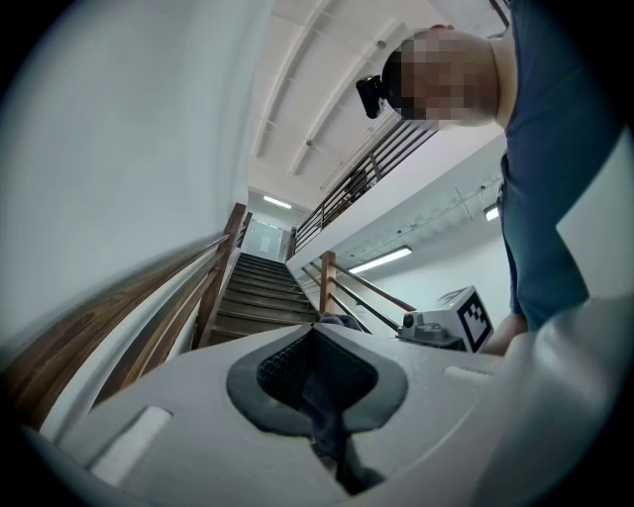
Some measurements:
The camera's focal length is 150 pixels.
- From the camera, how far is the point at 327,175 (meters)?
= 4.82
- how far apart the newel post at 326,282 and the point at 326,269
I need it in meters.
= 0.18
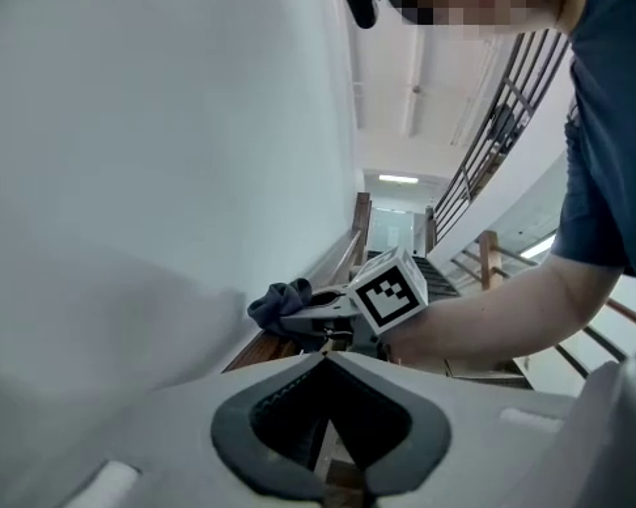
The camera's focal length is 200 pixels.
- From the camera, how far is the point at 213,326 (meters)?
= 0.24
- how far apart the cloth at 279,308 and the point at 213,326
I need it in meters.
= 0.09
